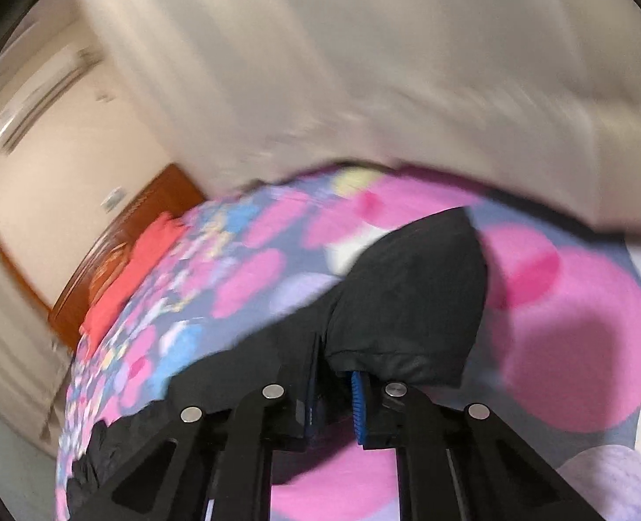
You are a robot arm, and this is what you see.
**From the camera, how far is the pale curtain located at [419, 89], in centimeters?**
17.9

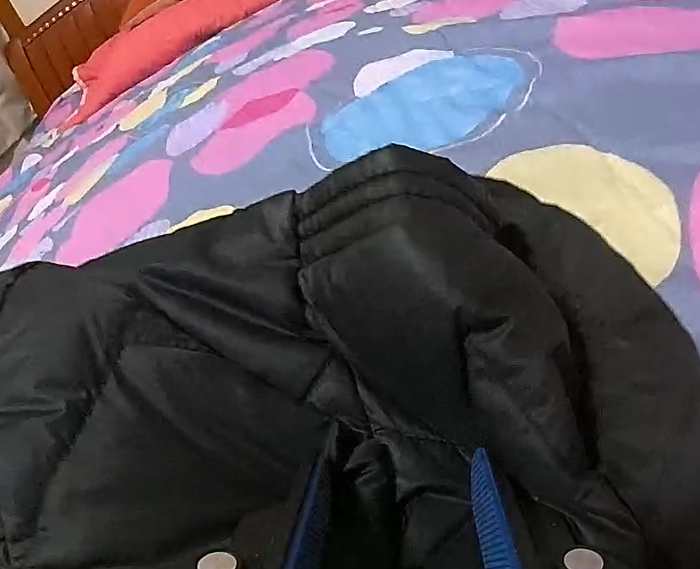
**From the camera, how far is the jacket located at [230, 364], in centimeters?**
16.1

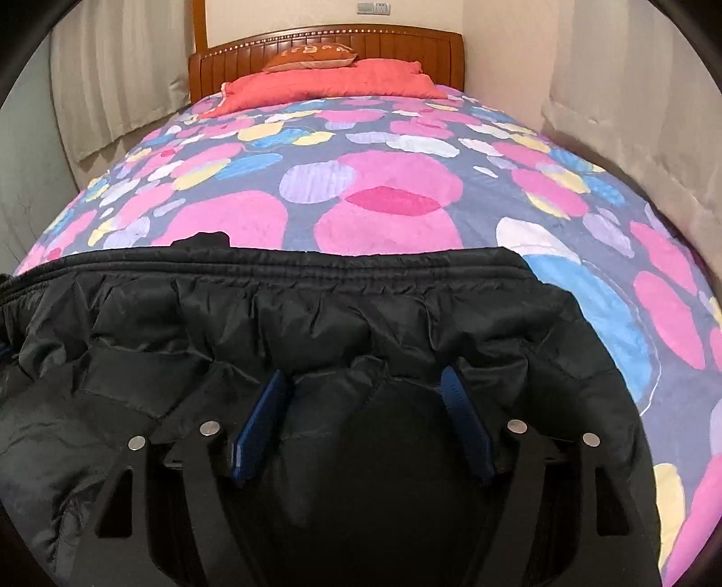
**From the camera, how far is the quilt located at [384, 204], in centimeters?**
23.5

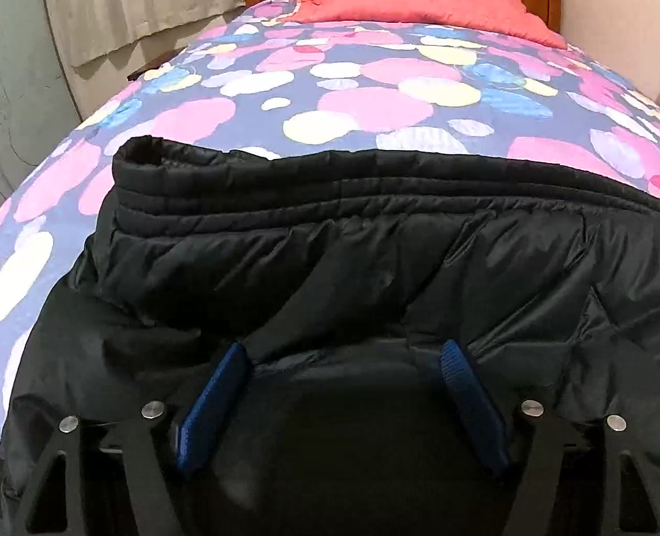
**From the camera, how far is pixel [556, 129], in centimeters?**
26.1

